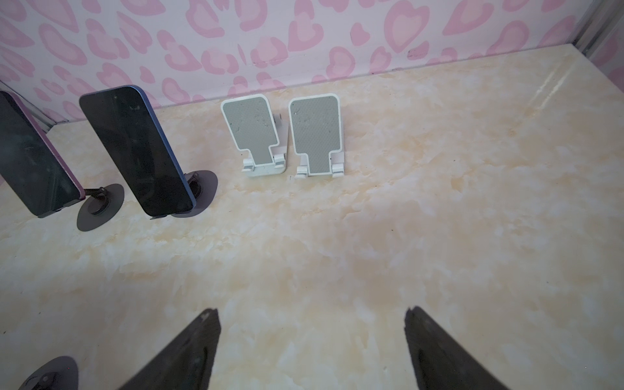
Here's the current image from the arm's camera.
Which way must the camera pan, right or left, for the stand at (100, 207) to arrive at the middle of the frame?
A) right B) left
B
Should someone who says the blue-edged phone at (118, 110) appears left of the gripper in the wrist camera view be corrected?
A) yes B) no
B
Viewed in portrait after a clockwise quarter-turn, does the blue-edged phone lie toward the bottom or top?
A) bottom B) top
B
